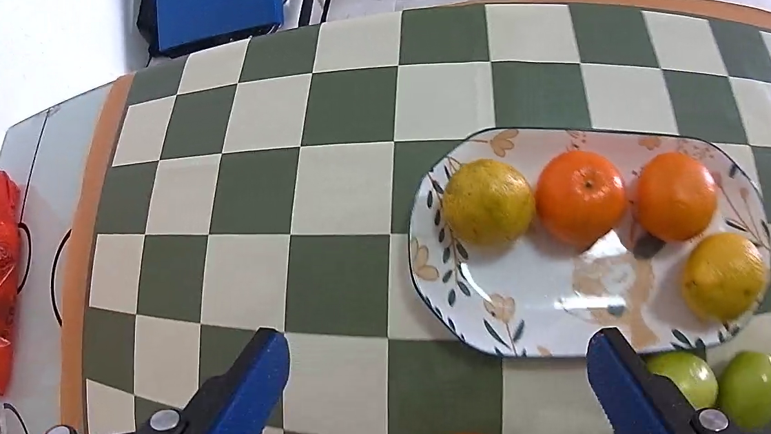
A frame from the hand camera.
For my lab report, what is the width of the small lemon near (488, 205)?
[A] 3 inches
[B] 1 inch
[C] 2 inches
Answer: C
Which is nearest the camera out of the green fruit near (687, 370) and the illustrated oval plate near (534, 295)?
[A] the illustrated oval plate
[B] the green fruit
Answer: B
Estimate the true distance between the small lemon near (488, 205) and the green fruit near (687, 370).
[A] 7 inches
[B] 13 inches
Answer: A
